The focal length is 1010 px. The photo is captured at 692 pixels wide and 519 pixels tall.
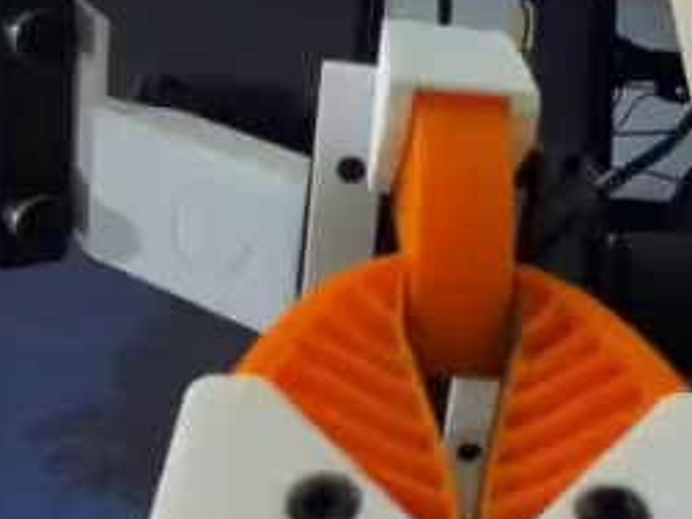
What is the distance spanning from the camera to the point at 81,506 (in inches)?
92.00

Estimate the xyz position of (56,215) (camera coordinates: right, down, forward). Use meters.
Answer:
(-0.100, -0.016, 0.362)

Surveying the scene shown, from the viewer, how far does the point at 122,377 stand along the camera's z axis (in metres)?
2.505

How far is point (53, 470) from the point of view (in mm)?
2378

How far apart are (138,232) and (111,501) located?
211.6 centimetres

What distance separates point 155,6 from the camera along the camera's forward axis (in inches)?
130.23

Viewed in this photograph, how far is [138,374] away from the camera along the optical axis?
2512mm

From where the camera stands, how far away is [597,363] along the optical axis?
163 millimetres

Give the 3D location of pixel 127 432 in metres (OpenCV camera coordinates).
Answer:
(-0.505, 0.404, 2.432)

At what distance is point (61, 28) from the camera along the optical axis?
0.344m

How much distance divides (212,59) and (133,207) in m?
2.933

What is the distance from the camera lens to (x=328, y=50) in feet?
10.581

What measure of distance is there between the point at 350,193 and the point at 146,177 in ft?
0.286

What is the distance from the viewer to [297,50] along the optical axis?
10.563ft

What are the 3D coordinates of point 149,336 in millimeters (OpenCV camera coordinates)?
(-482, 190, 2568)
